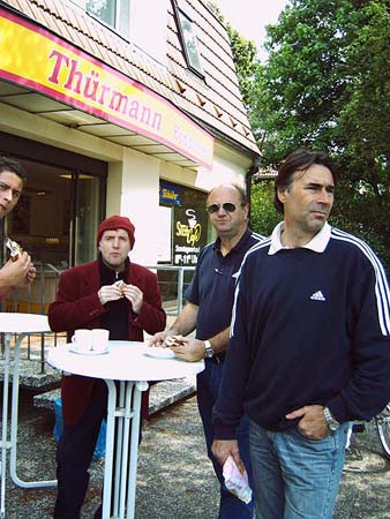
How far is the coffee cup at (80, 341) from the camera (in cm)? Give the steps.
Opposite edges: (81, 329), (81, 353)
Real size ≈ 11.2 cm
Apparent size = 353 − 329 = 24 px
Focal length ≈ 560 px
Distance from the camera = focal length × real size ÷ apparent size = 560 × 11.2 ÷ 24 = 261.3 cm
